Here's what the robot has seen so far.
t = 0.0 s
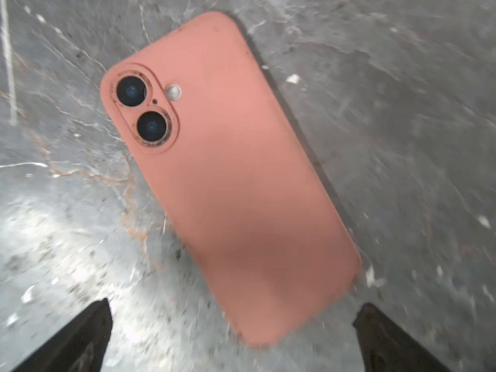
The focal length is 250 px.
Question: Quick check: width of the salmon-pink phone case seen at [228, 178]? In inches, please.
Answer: 3.1 inches

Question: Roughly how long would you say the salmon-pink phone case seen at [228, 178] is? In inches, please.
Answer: 6.1 inches

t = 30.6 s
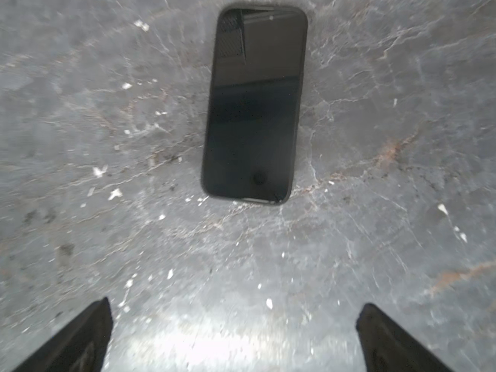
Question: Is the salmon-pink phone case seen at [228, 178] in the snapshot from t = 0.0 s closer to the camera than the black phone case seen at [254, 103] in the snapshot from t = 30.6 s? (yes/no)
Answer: Yes

